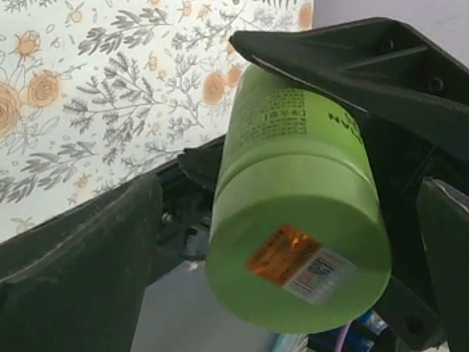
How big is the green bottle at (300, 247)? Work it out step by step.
Actual size ≈ 7.4 cm
Opposite edges: (290, 333), (319, 95)
Size in pixels = √((319 − 290)² + (333 − 95)²) = 240 px
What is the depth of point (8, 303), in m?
0.071
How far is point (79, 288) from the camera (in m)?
0.094
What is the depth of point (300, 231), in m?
0.131
